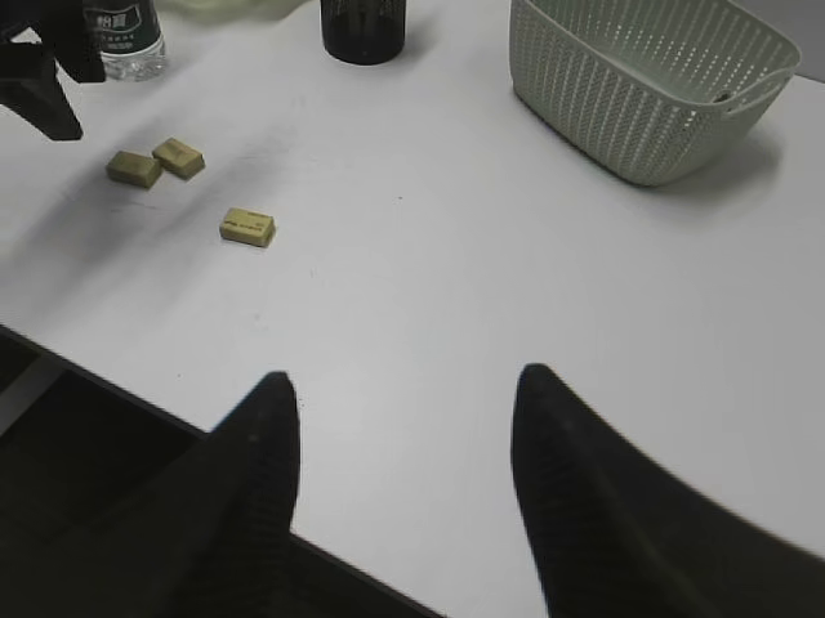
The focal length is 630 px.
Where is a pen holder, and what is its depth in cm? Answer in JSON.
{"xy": [364, 28], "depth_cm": 56.0}
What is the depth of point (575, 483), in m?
0.087
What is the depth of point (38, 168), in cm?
47.8
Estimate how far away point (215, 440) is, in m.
0.091
